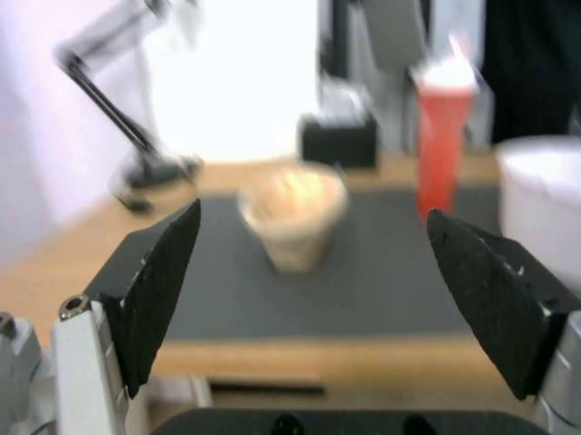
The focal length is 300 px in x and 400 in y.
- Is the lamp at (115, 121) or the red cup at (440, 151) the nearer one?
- The red cup is closer.
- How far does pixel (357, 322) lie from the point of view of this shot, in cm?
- The camera is 34.2 cm from pixel (357, 322).
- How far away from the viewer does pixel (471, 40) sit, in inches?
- The depth is 98.6 in.
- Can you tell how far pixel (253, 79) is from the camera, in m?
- 0.876 m.
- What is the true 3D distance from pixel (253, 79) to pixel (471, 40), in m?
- 2.475 m or so.
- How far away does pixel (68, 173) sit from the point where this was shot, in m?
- 0.978 m, roughly.
